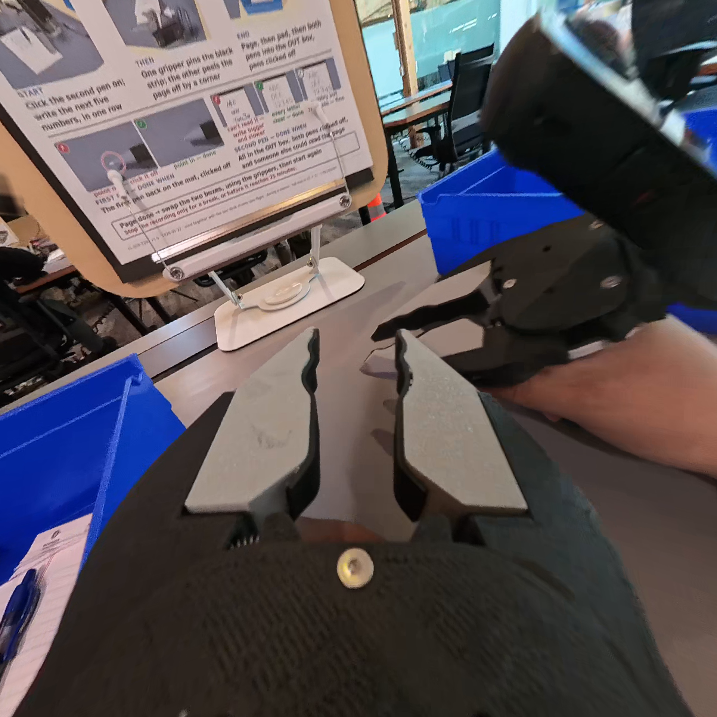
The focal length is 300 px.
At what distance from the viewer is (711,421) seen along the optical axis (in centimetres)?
12.3

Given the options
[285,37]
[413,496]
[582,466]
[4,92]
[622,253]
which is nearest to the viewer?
[413,496]

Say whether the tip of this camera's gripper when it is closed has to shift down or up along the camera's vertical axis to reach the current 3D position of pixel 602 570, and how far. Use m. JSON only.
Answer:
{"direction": "down", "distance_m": 0.052}

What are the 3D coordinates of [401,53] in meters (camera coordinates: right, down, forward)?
(0.662, -4.689, 4.620)

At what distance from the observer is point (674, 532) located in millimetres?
149

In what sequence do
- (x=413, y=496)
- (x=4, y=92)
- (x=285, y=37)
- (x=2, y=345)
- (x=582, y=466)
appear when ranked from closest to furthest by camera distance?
(x=413, y=496) → (x=582, y=466) → (x=4, y=92) → (x=285, y=37) → (x=2, y=345)

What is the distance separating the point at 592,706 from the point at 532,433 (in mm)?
192

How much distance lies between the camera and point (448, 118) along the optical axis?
2.374 metres

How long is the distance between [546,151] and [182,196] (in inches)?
12.48

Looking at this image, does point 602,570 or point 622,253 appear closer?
point 602,570

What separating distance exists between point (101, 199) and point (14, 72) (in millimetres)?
87

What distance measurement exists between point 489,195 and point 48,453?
42.7cm

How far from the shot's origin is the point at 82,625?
0.047m

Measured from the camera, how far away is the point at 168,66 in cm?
25.4

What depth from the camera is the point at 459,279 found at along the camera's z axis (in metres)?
0.190

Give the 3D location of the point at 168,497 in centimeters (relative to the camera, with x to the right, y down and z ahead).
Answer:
(-4.0, 3.0, 6.4)

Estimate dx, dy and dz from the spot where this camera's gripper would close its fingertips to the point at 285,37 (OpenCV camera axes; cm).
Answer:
(-6.7, -27.9, 12.3)

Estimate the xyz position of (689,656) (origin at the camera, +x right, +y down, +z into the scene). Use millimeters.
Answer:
(133, 120, 121)

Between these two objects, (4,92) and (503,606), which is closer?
(503,606)

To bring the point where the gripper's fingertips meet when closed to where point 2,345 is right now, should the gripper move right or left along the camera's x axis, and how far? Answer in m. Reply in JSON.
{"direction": "left", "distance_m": 1.712}

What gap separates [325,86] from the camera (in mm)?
301

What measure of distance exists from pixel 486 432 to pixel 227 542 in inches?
2.56

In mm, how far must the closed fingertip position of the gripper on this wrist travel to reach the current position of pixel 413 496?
95

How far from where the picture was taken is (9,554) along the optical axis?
24.7 cm

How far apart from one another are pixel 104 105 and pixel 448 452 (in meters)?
0.372

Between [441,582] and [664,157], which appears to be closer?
[441,582]

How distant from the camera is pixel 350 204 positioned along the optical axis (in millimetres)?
335
